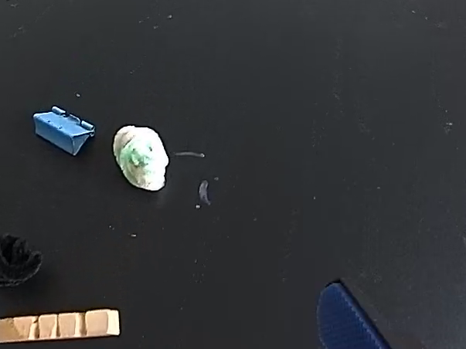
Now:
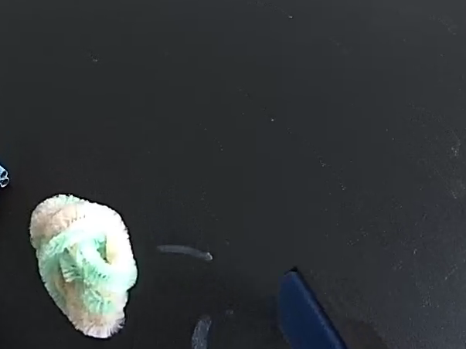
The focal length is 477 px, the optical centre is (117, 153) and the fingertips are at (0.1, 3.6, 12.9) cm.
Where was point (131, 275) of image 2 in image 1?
[166, 160]
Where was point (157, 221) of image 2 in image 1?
[177, 143]
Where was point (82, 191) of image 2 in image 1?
[138, 124]
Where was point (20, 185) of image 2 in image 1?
[101, 134]
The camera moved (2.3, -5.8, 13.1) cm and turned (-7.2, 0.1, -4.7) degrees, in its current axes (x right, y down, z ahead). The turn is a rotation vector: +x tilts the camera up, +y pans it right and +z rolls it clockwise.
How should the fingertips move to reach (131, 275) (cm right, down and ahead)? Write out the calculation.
In image 1: (166, 160)
Lens distortion: small
Without the rotation = (166, 160) rotated by (7.2, -0.1, 4.7) degrees = (167, 104)
Disparity in y = 104 − 275 = -171 px
Pixels from centre = 104 − 153 = -49 px
Depth = (focal length × move down − pixels from centre × move ahead) / disparity = (477 × (-5.8) − (-49) × 13.1) / (-171) = (-2766.6 − (-641.9)) / (-171) = -2124.7 / (-171) = 12.4 cm
Right of the camera = (x − centre x) × depth / focal length = (131 − 117) × 12.4 / 477 = 0.4 cm
Down from the camera = (y − centre y) × depth / focal length = (275 − 153) × 12.4 / 477 = 3.2 cm
Offset = (right, down, depth) − fingertips = (0.4, 3.2, 12.4) − (0.1, 3.6, 12.9) = (0.3, -0.4, -0.5) cm
Is that point where the fingertips would close? yes
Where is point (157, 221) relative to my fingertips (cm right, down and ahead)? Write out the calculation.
In image 1: (177, 143)
Lens distortion: small
Without the rotation = (177, 143) rotated by (7.2, -0.1, 4.7) degrees = (180, 88)
Disparity in y = 88 − 221 = -133 px
Pixels from centre = 88 − 153 = -65 px
Depth = (focal length × move down − pixels from centre × move ahead) / disparity = (477 × (-5.8) − (-65) × 13.1) / (-133) = (-2766.6 − (-851.5)) / (-133) = -1915.1 / (-133) = 14.4 cm
Right of the camera = (x − centre x) × depth / focal length = (157 − 117) × 14.4 / 477 = 1.2 cm
Down from the camera = (y − centre y) × depth / focal length = (221 − 153) × 14.4 / 477 = 2.1 cm
Offset = (right, down, depth) − fingertips = (1.2, 2.1, 14.4) − (0.1, 3.6, 12.9) = (1.1, -1.5, 1.5) cm
Is that point where the fingertips would close? no
